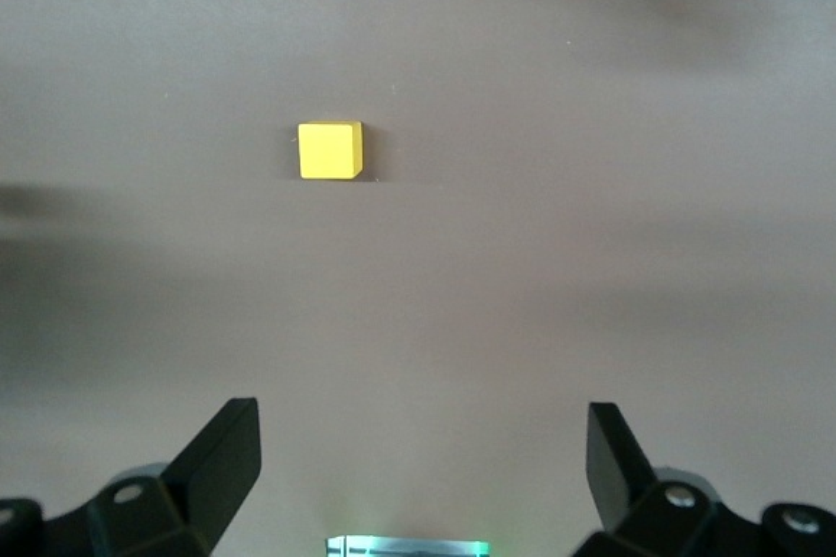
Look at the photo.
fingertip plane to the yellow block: 354 millimeters.
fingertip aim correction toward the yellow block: 110 millimeters left / 81 millimeters up.
